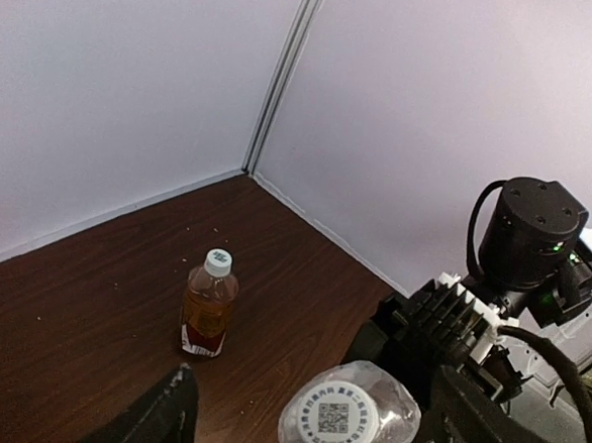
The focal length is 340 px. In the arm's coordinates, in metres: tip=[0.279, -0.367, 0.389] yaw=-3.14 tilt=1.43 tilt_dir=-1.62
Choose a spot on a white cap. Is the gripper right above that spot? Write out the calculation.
White cap: pixel (217, 265)
Spot straight below the gripper: (287, 418)
Gap right in the picture ~ -0.049 m
Gap up in the picture ~ 0.227 m
Picture right, in the arm's axes = (cos(yaw), sin(yaw)) = (cos(-3.14), sin(-3.14)) = (-1.000, -0.002)
Picture up, in the arm's axes = (-sin(yaw), cos(yaw)) = (0.002, -1.000)
Move = gap right * picture right + gap up * picture up = -0.049 * (-1.000, -0.002) + 0.227 * (0.002, -1.000) = (0.049, -0.227) m
New position = tip + move = (0.279, -0.367) + (0.049, -0.227) = (0.328, -0.594) m
Distance to move = sqrt(0.049**2 + (-0.227)**2) = 0.232 m
Lined up (within 0.02 m)? 0.232 >= 0.02, so no
